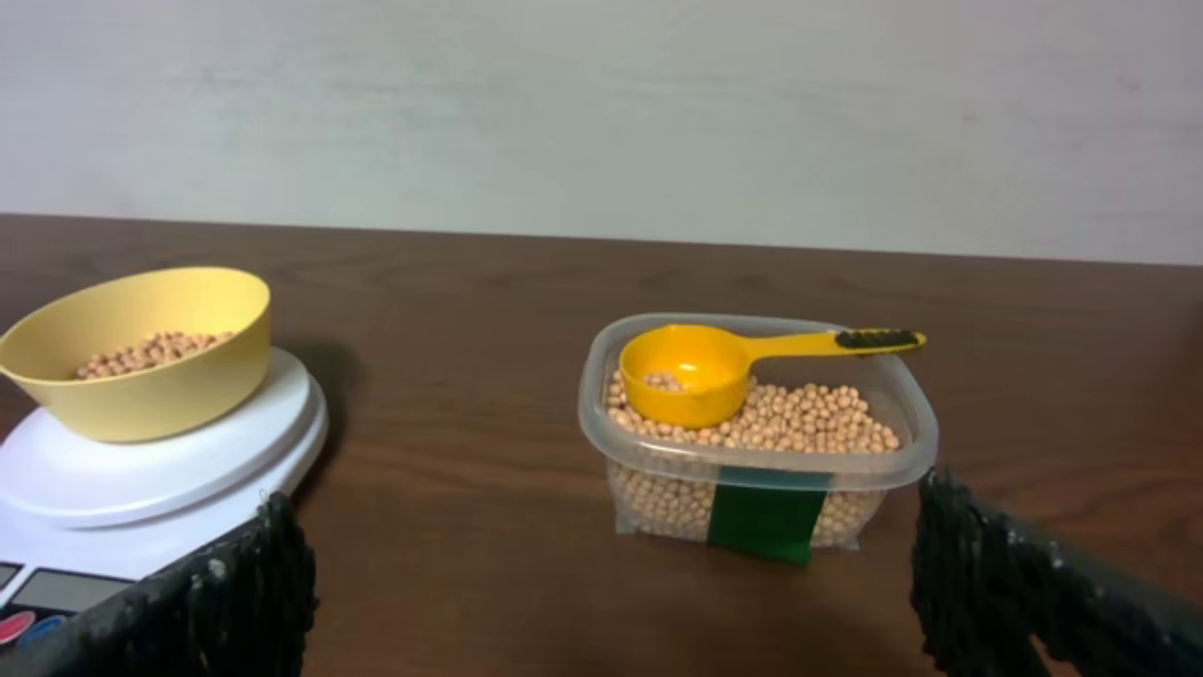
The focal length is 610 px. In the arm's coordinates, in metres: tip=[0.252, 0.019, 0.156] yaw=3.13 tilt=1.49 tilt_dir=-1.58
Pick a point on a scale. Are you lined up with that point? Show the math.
Scale: pixel (109, 506)
Going straight down, the gripper lands: below the image
Gap right in the image ~ -0.212 m
Gap up in the image ~ 0.127 m
Image right, in the arm's axes = (cos(yaw), sin(yaw)) = (cos(3.13), sin(3.13)) = (-1.000, 0.012)
Image up, in the arm's axes = (-sin(yaw), cos(yaw)) = (-0.012, -1.000)
Move = gap right * image right + gap up * image up = -0.212 * (-1.000, 0.012) + 0.127 * (-0.012, -1.000) = (0.210, -0.130) m
Target = tip + move = (0.252, 0.019) + (0.210, -0.130) = (0.462, -0.111) m
Distance to move = sqrt(0.210**2 + (-0.130)**2) = 0.247 m
Lined up (within 0.02 m)? 0.247 >= 0.02, so no
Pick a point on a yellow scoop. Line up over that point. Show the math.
Yellow scoop: pixel (707, 356)
Going straight down, the gripper lands: below the image
Gap right in the image ~ 0.059 m
Gap up in the image ~ 0.211 m
Image right, in the arm's axes = (cos(yaw), sin(yaw)) = (cos(3.13), sin(3.13)) = (-1.000, 0.012)
Image up, in the arm's axes = (-sin(yaw), cos(yaw)) = (-0.012, -1.000)
Move = gap right * image right + gap up * image up = 0.059 * (-1.000, 0.012) + 0.211 * (-0.012, -1.000) = (-0.062, -0.210) m
Target = tip + move = (0.252, 0.019) + (-0.062, -0.210) = (0.190, -0.191) m
Distance to move = sqrt((-0.062)**2 + (-0.210)**2) = 0.219 m
Lined up before moving (within 0.02 m)? 0.219 >= 0.02, so no
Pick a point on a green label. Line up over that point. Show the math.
Green label: pixel (762, 518)
Going straight down, the gripper lands: below the image
Gap right in the image ~ 0.074 m
Gap up in the image ~ 0.132 m
Image right, in the arm's axes = (cos(yaw), sin(yaw)) = (cos(3.13), sin(3.13)) = (-1.000, 0.012)
Image up, in the arm's axes = (-sin(yaw), cos(yaw)) = (-0.012, -1.000)
Move = gap right * image right + gap up * image up = 0.074 * (-1.000, 0.012) + 0.132 * (-0.012, -1.000) = (-0.076, -0.131) m
Target = tip + move = (0.252, 0.019) + (-0.076, -0.131) = (0.176, -0.112) m
Distance to move = sqrt((-0.076)**2 + (-0.131)**2) = 0.151 m
Lined up before moving (within 0.02 m)? 0.151 >= 0.02, so no
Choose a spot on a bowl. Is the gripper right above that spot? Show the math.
Bowl: pixel (143, 405)
Going straight down, the gripper lands: below the image
Gap right in the image ~ -0.206 m
Gap up in the image ~ 0.157 m
Image right, in the arm's axes = (cos(yaw), sin(yaw)) = (cos(3.13), sin(3.13)) = (-1.000, 0.012)
Image up, in the arm's axes = (-sin(yaw), cos(yaw)) = (-0.012, -1.000)
Move = gap right * image right + gap up * image up = -0.206 * (-1.000, 0.012) + 0.157 * (-0.012, -1.000) = (0.204, -0.159) m
Target = tip + move = (0.252, 0.019) + (0.204, -0.159) = (0.456, -0.140) m
Distance to move = sqrt(0.204**2 + (-0.159)**2) = 0.259 m
Lined up (within 0.02 m)? 0.259 >= 0.02, so no
